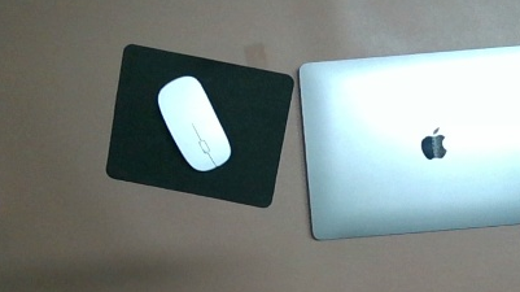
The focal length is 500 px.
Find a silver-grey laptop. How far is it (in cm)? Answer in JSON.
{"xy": [428, 142], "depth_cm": 59.6}
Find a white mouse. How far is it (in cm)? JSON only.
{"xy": [189, 116], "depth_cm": 58.1}
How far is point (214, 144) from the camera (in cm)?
58.8
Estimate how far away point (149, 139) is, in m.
0.604
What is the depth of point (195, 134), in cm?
58.3
